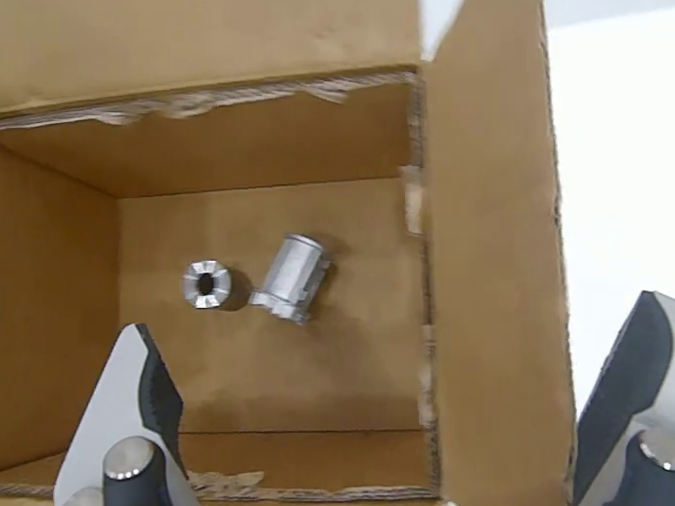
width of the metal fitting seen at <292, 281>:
3.9 centimeters
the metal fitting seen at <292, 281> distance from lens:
36.5 centimeters
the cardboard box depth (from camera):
25.9 centimeters
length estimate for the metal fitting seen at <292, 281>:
6.5 centimeters
